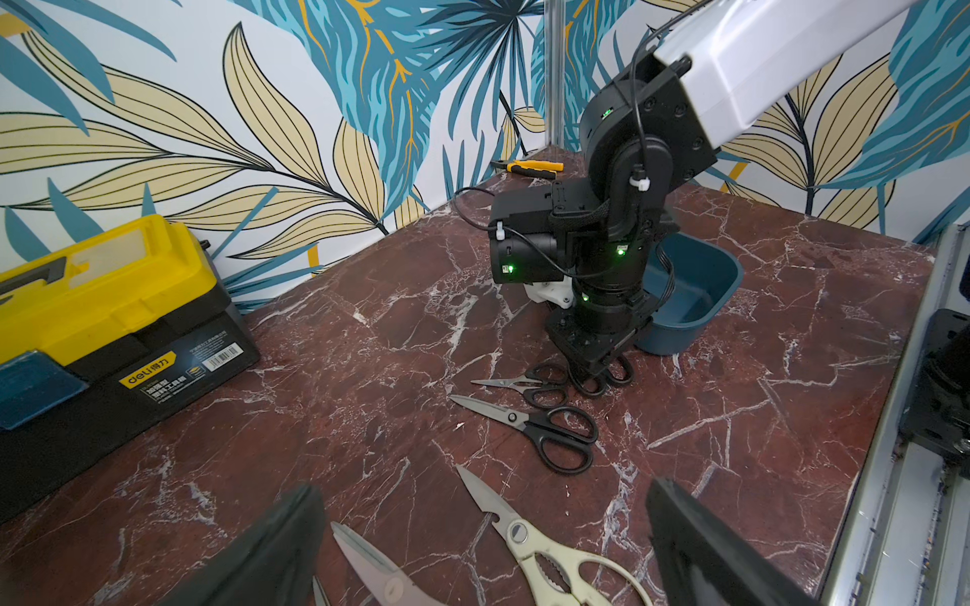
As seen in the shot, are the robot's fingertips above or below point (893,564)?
Above.

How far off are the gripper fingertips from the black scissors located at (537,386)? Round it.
13 inches.

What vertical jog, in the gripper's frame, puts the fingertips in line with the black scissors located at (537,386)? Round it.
Down by 7 inches.

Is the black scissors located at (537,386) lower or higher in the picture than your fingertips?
Higher.

